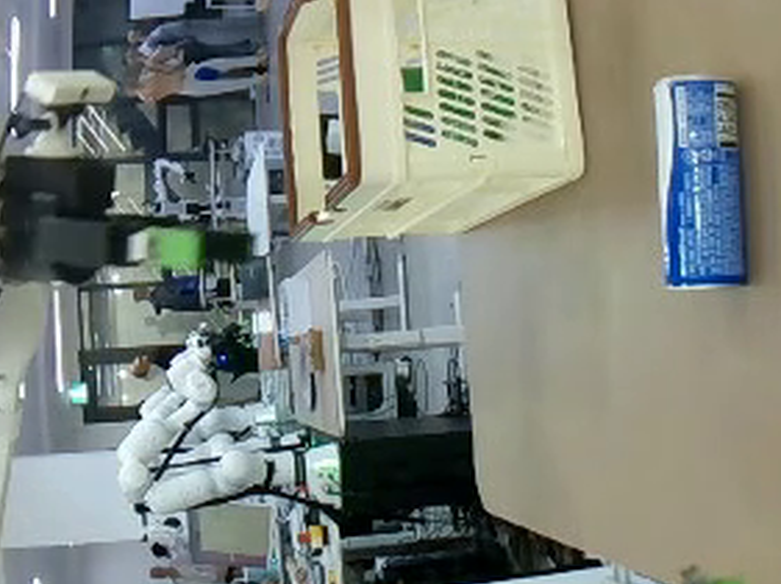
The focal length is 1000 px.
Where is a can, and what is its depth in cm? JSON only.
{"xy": [696, 104], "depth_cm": 59.1}
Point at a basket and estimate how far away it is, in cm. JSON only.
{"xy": [423, 40], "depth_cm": 79.3}
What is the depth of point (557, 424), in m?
0.942
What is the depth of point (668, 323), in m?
0.724
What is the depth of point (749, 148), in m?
0.601
